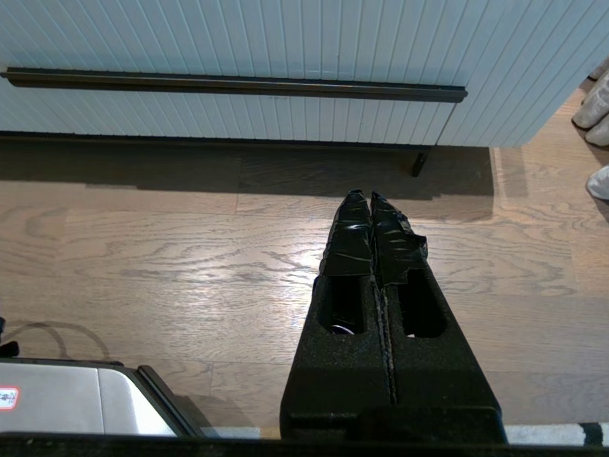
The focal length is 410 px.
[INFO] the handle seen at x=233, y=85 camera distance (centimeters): 53
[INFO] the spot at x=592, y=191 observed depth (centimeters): 73
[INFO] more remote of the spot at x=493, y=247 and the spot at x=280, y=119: spot at x=493, y=247
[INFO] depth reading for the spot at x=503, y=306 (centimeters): 67
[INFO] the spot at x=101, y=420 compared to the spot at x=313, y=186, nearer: spot at x=101, y=420
